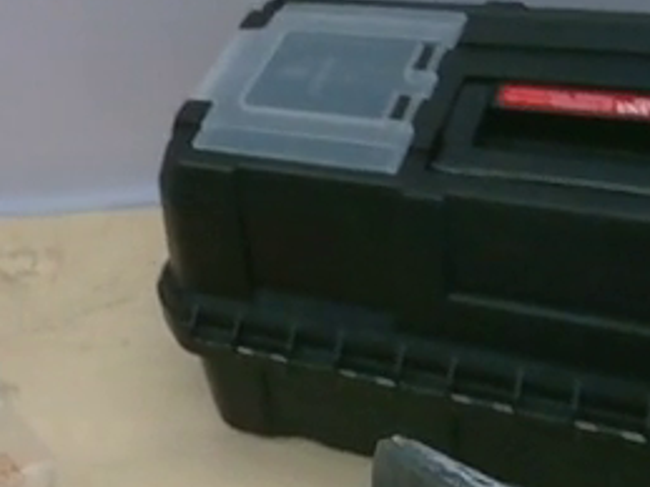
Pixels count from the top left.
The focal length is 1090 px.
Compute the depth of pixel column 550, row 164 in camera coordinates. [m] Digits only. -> 0.517
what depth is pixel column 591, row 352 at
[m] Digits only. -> 0.528
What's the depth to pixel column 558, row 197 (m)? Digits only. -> 0.499
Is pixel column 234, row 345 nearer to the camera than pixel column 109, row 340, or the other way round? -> pixel column 234, row 345
